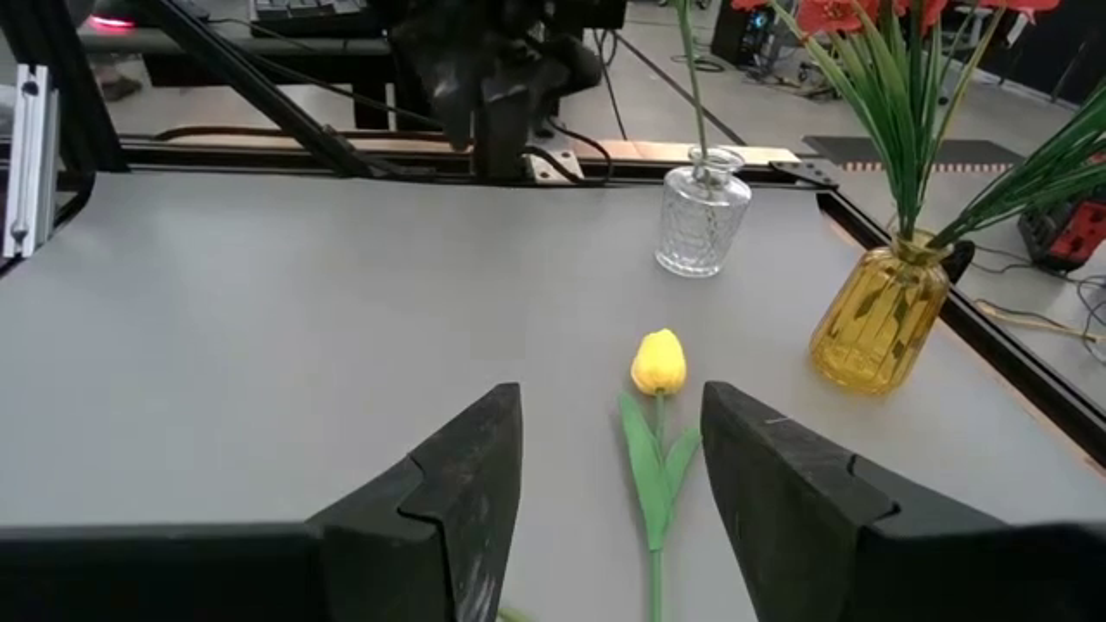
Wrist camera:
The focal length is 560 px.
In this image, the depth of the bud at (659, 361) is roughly 36.1 centimetres.
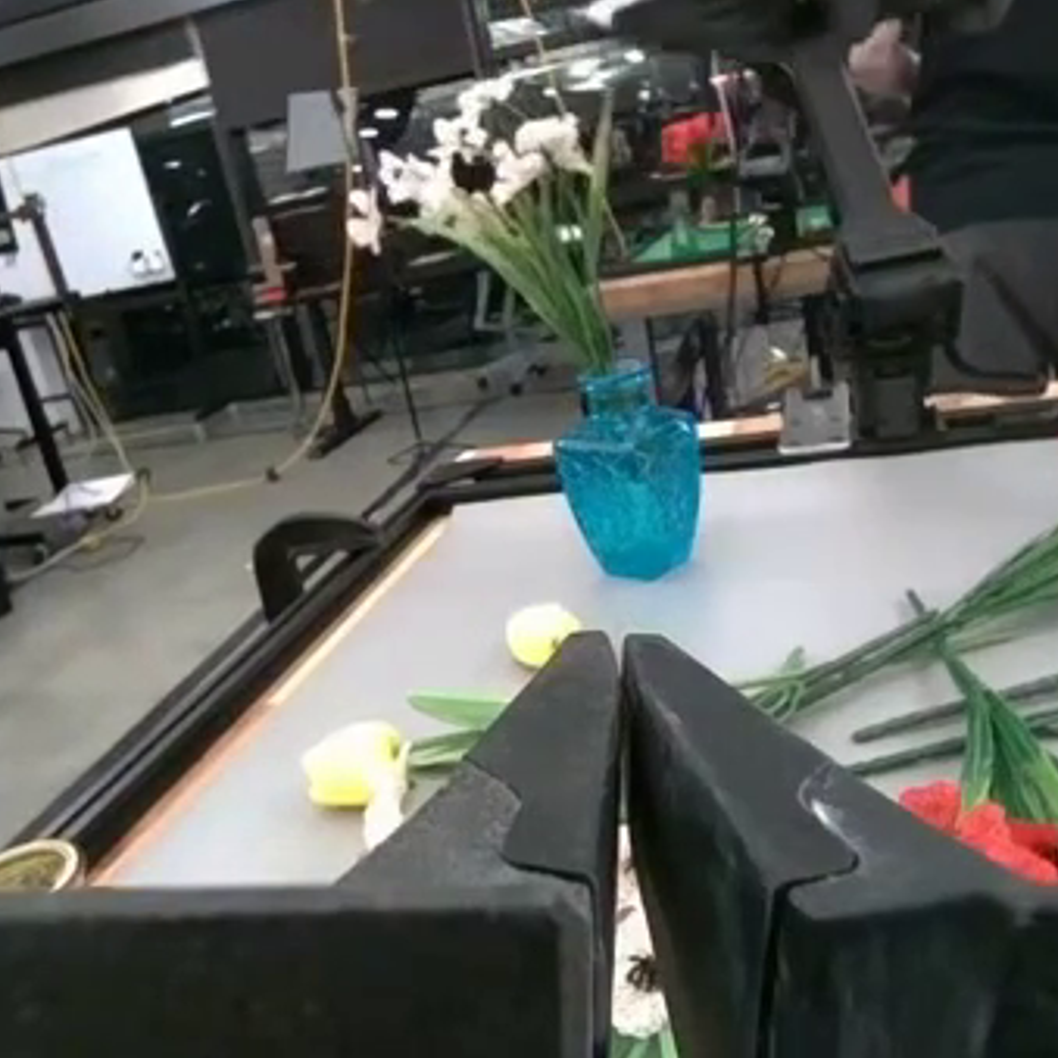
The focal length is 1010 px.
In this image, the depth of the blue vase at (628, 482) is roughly 60.2 centimetres.
